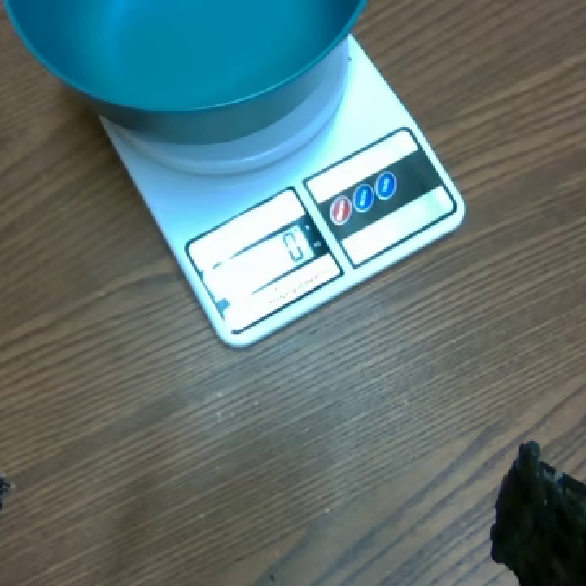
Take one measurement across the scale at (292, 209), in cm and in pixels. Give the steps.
Real size: about 15.1 cm
Edge pixels: (166, 238), (404, 107)
Apparent size = sqrt((404 - 166)^2 + (238 - 107)^2) = 272 px
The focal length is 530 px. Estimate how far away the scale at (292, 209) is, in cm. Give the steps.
Depth = focal length * real size / apparent size = 530 * 15.1 / 272 = 29.4 cm
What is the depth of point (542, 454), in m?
0.269
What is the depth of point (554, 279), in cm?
29.0
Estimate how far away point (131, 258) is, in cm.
30.2
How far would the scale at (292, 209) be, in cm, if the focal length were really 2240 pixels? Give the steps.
Depth = focal length * real size / apparent size = 2240 * 15.1 / 272 = 124.4 cm
